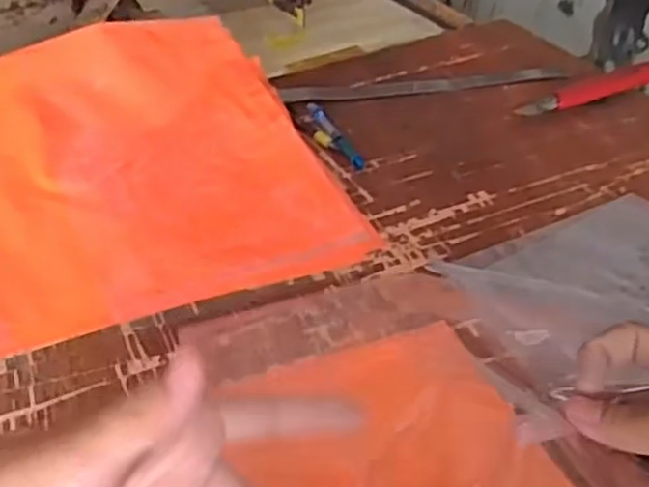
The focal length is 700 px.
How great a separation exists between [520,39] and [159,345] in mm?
617

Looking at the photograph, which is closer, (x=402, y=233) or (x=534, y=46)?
(x=402, y=233)

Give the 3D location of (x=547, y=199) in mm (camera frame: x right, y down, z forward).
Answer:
(186, -34, 628)

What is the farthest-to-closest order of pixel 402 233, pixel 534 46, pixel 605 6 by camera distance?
pixel 605 6
pixel 534 46
pixel 402 233

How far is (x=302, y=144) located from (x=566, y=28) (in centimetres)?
101.2

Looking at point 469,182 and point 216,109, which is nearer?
point 469,182

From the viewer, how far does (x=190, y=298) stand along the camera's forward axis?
20.99 inches

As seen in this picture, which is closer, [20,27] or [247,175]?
[247,175]

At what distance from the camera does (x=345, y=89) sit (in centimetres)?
79.8

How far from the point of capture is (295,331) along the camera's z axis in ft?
1.66

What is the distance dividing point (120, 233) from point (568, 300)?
0.36 m

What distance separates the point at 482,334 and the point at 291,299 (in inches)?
5.57

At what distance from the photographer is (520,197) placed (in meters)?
0.63

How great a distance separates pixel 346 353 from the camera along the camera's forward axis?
485 mm

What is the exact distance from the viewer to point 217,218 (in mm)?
599

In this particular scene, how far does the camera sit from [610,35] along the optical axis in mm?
1401

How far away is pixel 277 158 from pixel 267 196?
58 millimetres

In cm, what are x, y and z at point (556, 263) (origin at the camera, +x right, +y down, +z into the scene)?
(17.6, 1.8, 56.3)

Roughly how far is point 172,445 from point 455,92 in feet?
2.05

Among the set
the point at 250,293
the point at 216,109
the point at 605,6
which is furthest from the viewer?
the point at 605,6

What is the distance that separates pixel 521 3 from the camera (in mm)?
1613

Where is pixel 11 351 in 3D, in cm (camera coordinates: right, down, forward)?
(-23.2, 7.9, 48.9)

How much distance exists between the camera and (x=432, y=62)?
842mm
